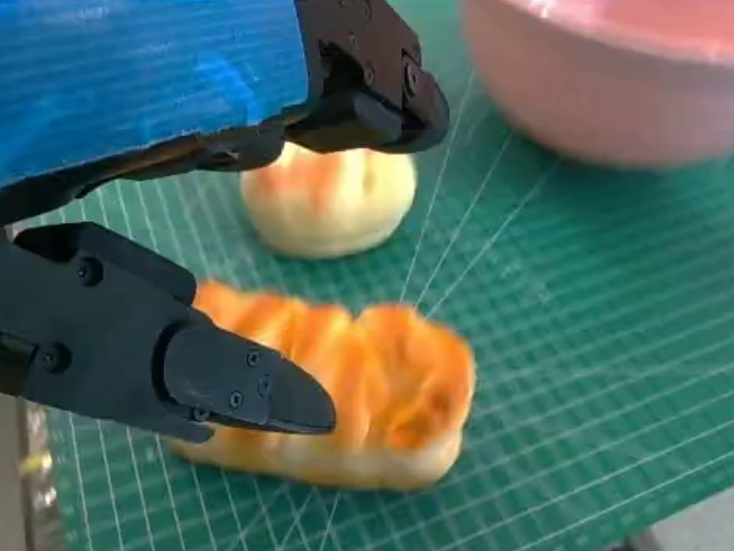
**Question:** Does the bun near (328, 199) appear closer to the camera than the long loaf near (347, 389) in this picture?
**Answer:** No

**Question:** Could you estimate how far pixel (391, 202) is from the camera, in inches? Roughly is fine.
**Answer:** 11 inches

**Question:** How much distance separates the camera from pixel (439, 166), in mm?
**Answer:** 329 millimeters

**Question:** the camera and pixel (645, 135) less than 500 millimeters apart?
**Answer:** Yes

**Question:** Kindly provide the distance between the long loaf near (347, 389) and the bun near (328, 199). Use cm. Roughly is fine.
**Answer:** 9 centimeters

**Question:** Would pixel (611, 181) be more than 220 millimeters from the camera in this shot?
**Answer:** Yes

